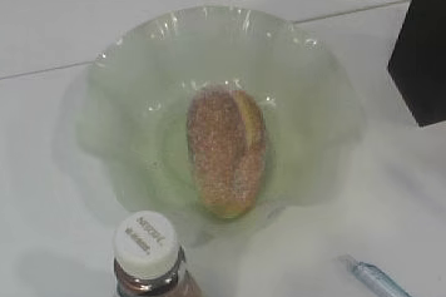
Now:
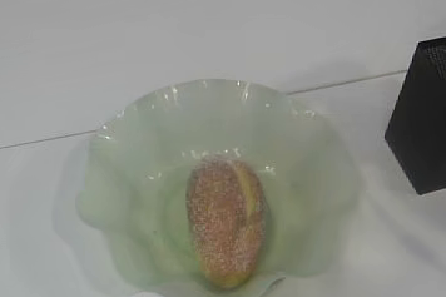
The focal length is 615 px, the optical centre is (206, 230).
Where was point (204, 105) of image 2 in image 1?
[205, 34]
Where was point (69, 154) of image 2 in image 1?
[67, 85]
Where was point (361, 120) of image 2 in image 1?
[364, 51]
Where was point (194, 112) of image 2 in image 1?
[194, 41]
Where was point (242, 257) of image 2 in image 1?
[242, 186]
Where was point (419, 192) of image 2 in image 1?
[420, 123]
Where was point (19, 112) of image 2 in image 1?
[16, 42]
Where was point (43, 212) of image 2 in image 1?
[42, 143]
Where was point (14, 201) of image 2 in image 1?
[13, 132]
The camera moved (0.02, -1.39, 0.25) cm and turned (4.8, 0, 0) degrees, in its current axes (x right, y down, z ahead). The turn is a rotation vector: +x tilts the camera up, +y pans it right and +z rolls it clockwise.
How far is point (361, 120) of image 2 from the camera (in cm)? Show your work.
In image 1: (364, 51)
Lens distortion: small
With the camera's turn undone = (364, 51) rotated by (-4.8, 0, 0) degrees = (361, 106)
Parallax in y = 106 - 120 = -14 px
Pixels from centre = 106 - 230 = -124 px
Depth = (focal length × move down - pixels from centre × move ahead) / parallax = (615 × (-1.39) - (-124) × 0.25) / (-14) = (-854.85 - (-31)) / (-14) = -823.85 / (-14) = 58.8 cm
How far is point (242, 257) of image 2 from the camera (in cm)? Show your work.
In image 1: (242, 186)
Lens distortion: small
With the camera's turn undone = (242, 186) rotated by (-4.8, 0, 0) degrees = (242, 238)
Parallax in y = 238 - 257 = -19 px
Pixels from centre = 238 - 230 = 8 px
Depth = (focal length × move down - pixels from centre × move ahead) / parallax = (615 × (-1.39) - 8 × 0.25) / (-19) = (-854.85 - 2) / (-19) = -856.85 / (-19) = 45.1 cm
